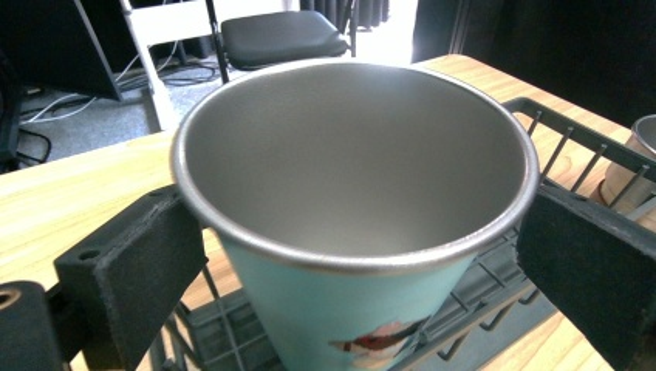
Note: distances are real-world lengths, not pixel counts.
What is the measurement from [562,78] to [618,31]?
7.84 inches

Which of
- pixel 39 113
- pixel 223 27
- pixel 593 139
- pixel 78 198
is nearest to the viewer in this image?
pixel 593 139

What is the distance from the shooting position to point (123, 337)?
0.061 m

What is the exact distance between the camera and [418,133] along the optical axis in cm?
11.7

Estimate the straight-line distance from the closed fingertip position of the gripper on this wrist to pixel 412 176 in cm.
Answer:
2.6

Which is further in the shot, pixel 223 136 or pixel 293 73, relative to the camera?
pixel 293 73

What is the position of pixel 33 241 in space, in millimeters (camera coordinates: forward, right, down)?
(258, -228, 43)

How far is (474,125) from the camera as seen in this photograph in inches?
3.97

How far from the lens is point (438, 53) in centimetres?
141.1

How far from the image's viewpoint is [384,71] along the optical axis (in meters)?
0.114

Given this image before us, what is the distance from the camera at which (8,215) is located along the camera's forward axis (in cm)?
27.9

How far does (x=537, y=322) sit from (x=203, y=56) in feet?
6.789

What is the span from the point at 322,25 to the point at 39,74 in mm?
1326

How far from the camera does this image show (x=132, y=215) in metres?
0.069

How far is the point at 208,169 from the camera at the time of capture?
82mm

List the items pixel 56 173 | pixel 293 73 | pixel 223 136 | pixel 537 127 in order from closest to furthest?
pixel 223 136
pixel 293 73
pixel 56 173
pixel 537 127

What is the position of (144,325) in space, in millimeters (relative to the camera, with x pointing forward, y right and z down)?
(66, -36, 28)

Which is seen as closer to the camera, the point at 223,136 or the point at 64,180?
the point at 223,136

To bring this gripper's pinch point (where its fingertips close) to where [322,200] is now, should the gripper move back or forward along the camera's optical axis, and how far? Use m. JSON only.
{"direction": "forward", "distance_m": 0.023}

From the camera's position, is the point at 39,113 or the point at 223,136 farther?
the point at 39,113

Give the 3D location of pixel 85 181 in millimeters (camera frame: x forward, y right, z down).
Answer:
(310, -225, -4)

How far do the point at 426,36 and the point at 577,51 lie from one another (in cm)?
54.7

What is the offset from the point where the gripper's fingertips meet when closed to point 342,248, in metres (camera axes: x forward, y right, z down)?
(0.032, -0.003, 0.020)

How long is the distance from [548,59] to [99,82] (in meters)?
1.755

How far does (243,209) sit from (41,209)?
28.6 centimetres

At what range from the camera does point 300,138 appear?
12.1 cm

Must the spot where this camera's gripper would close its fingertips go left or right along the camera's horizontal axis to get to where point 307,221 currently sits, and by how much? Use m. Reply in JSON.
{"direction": "left", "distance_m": 0.018}
